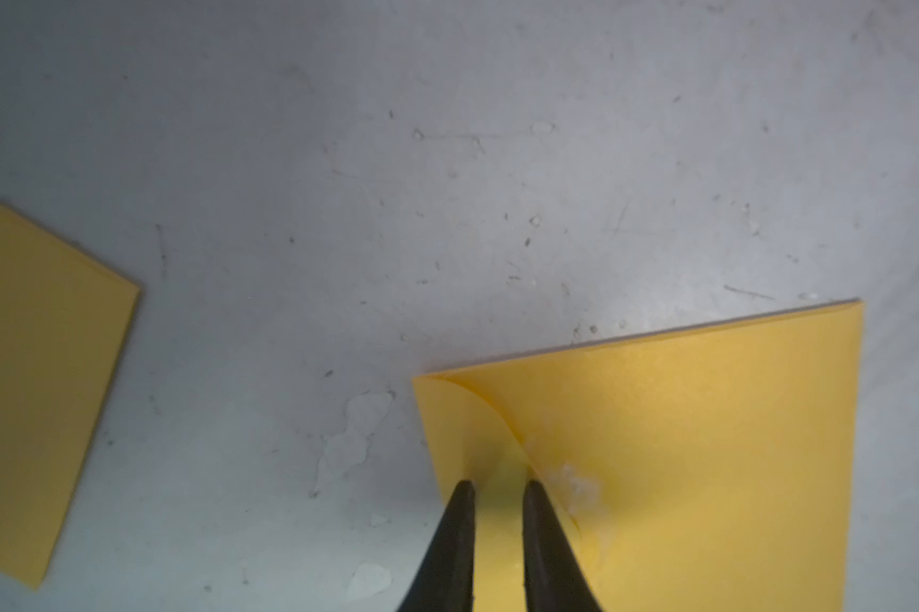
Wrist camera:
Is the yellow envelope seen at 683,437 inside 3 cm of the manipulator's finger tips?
no
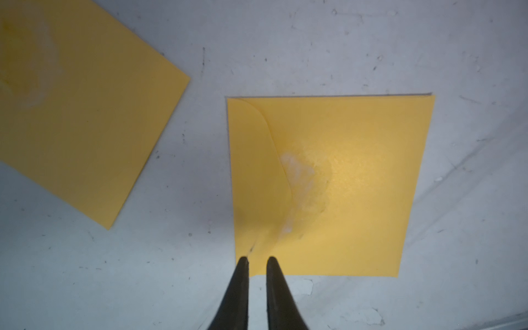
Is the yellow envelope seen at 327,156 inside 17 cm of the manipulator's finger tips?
yes
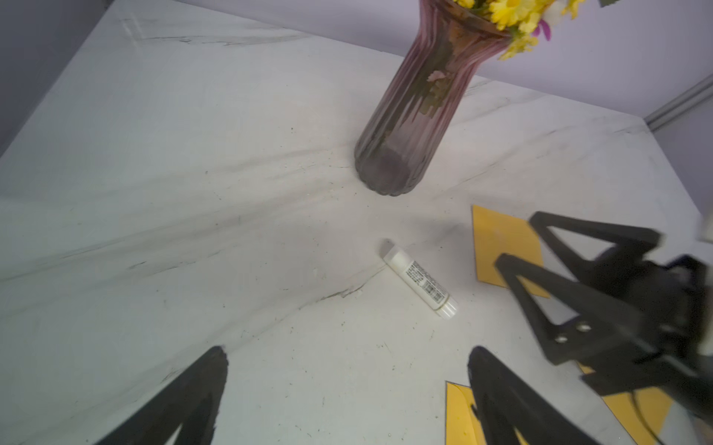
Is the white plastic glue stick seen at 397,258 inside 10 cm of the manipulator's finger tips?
no
